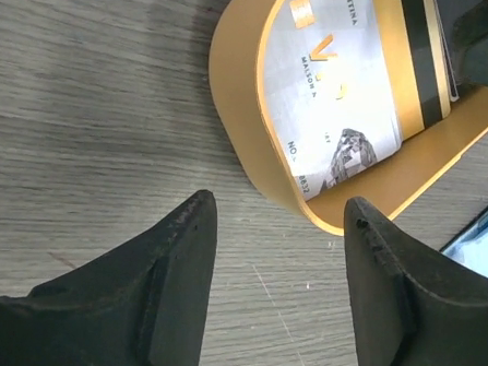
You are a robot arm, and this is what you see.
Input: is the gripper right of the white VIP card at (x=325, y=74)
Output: no
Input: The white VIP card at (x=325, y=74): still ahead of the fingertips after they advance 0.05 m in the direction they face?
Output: yes
